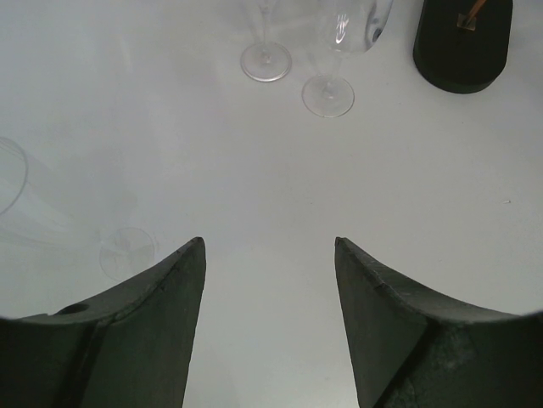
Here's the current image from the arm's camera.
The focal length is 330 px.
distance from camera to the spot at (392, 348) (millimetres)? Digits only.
79
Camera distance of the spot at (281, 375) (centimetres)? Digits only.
32.8
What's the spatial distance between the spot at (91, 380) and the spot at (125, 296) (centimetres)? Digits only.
2.5
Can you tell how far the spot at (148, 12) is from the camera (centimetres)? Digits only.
48.0
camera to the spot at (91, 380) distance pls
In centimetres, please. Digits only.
6.1
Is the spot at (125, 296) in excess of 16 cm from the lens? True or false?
False
